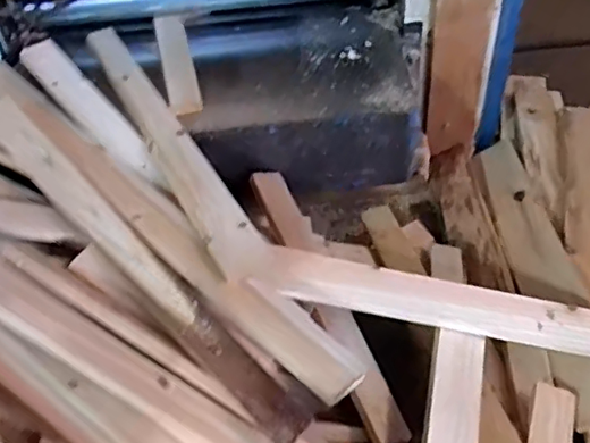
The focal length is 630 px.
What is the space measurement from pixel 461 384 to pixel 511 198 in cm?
38.5

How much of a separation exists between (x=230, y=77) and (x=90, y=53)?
0.227 meters

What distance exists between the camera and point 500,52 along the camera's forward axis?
91.0cm

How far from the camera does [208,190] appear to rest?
672 mm

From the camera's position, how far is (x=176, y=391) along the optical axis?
0.567m

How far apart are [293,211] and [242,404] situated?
292 mm

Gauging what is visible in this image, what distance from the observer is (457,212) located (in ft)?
3.026

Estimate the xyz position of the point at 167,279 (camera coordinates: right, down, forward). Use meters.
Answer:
(-0.125, 0.057, 0.619)

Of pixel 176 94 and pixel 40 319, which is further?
pixel 176 94

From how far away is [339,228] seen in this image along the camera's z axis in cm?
99.6

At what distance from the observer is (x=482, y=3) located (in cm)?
81.8

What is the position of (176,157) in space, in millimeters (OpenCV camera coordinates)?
(-133, -72, 712)

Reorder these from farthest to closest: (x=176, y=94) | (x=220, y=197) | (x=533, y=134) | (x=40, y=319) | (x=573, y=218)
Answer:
(x=533, y=134)
(x=573, y=218)
(x=176, y=94)
(x=220, y=197)
(x=40, y=319)

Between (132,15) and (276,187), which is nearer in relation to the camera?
(276,187)

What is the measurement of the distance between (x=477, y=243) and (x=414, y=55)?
26.9 cm

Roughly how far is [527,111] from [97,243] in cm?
73.9

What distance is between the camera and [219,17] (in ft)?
3.044

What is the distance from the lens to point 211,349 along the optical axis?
1.914 ft

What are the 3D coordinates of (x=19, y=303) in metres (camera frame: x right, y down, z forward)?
(-0.248, 0.074, 0.567)

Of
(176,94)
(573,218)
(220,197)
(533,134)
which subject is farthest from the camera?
(533,134)

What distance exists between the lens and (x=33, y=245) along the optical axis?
0.673 meters

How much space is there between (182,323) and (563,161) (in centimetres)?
64.9

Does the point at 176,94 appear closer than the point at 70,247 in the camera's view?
No
